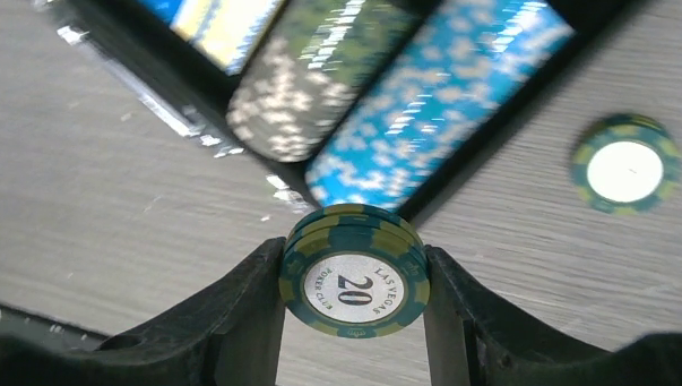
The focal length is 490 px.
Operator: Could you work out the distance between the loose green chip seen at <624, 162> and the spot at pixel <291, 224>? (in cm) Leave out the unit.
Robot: 16.6
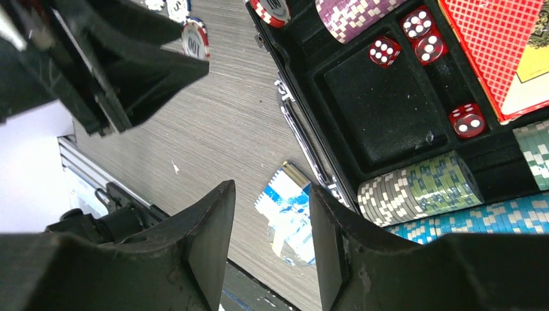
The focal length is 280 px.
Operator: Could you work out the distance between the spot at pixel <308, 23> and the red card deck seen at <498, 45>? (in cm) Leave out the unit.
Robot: 13.4
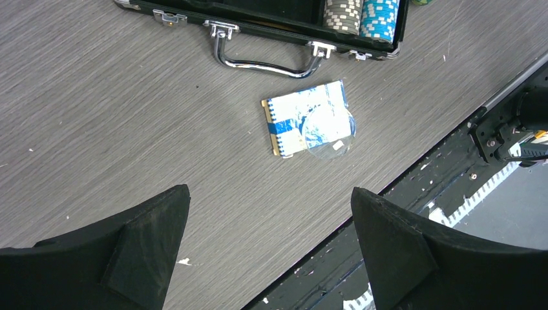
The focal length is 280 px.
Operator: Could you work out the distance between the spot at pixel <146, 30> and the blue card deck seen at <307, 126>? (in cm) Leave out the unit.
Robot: 18.9
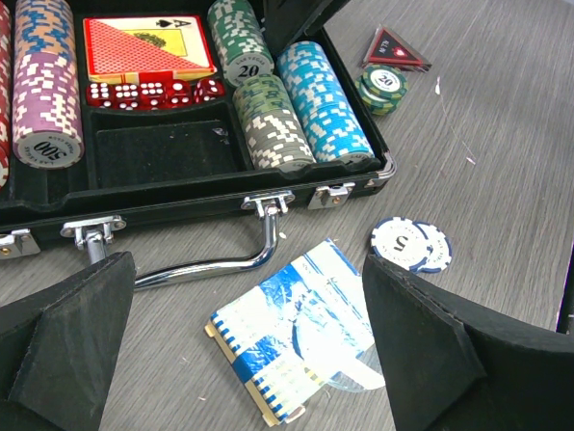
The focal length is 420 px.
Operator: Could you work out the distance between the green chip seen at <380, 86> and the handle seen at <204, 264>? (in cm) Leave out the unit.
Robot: 21.3
